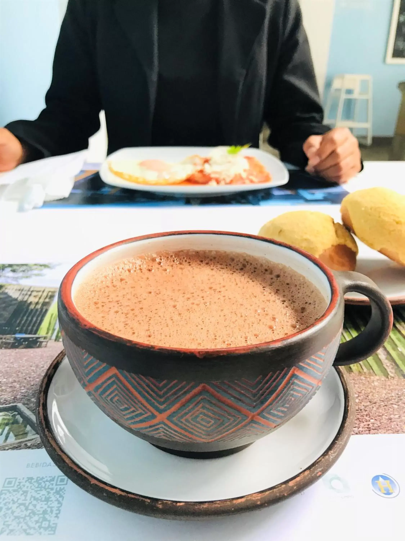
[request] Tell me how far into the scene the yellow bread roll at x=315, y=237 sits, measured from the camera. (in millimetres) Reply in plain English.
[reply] The camera depth at the yellow bread roll at x=315, y=237 is 432 millimetres.
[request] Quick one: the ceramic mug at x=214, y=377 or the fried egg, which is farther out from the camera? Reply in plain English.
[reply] As for the fried egg and the ceramic mug at x=214, y=377, the farther away is the fried egg.
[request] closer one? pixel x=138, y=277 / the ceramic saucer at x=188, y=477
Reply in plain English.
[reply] Looking at pixel x=138, y=277 and the ceramic saucer at x=188, y=477, the camera sits closer to the ceramic saucer at x=188, y=477.
